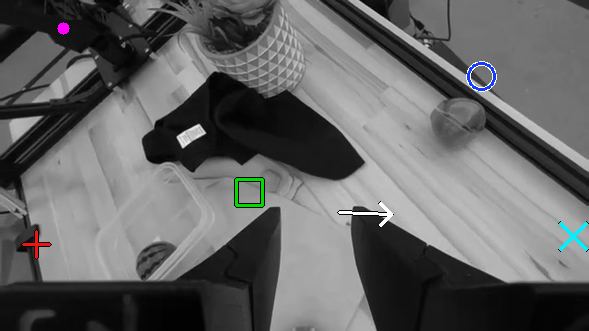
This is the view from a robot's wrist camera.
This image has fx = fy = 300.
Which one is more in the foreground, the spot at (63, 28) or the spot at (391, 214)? The spot at (391, 214).
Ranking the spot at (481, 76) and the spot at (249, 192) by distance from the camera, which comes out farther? The spot at (481, 76).
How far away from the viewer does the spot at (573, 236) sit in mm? 318 mm.
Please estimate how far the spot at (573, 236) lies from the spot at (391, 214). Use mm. 186 mm.
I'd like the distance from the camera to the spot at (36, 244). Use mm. 576 mm.
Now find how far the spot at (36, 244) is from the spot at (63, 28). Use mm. 407 mm.
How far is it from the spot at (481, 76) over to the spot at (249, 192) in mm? 1210 mm.
